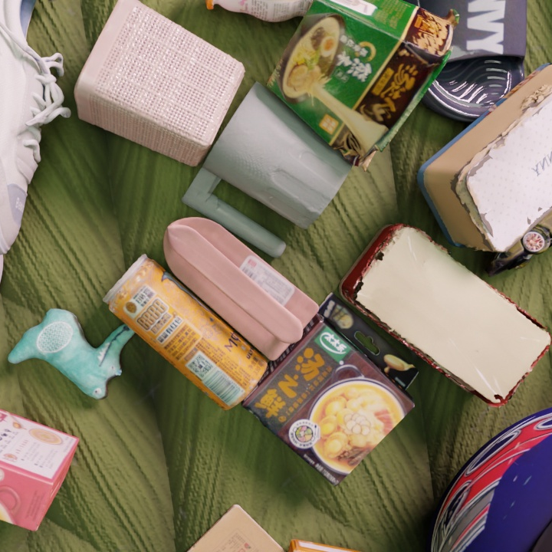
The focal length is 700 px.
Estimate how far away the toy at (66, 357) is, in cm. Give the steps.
Edge pixels: (24, 333), (121, 374)
Actual span across the view ~ 9.3 cm
Apparent span = sqrt((121 - 24)**2 + (374 - 333)**2) = 105 px
Distance = focal length * actual span / apparent span = 700 * 9.3 / 105 = 62.0 cm
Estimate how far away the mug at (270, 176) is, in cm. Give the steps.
Edge pixels: (303, 121), (230, 231)
Actual span across the view ~ 11.3 cm
Apparent span = sqrt((303 - 230)**2 + (231 - 121)**2) = 132 px
Distance = focal length * actual span / apparent span = 700 * 11.3 / 132 = 59.9 cm
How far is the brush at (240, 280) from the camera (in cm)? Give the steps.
Edge pixels: (167, 227), (300, 339)
Actual span across the view ~ 14.9 cm
Apparent span = sqrt((300 - 167)**2 + (339 - 227)**2) = 174 px
Distance = focal length * actual span / apparent span = 700 * 14.9 / 174 = 59.9 cm
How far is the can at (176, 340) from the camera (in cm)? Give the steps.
Edge pixels: (122, 275), (253, 390)
Actual span across the view ~ 15.1 cm
Apparent span = sqrt((253 - 122)**2 + (390 - 275)**2) = 174 px
Distance = focal length * actual span / apparent span = 700 * 15.1 / 174 = 60.7 cm
